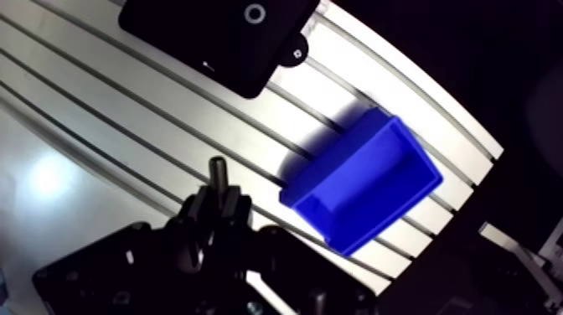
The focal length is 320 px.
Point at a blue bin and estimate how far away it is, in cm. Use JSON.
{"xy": [369, 180], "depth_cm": 41.2}
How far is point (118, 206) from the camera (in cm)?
43.0
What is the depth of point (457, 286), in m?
1.695
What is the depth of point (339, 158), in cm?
34.0
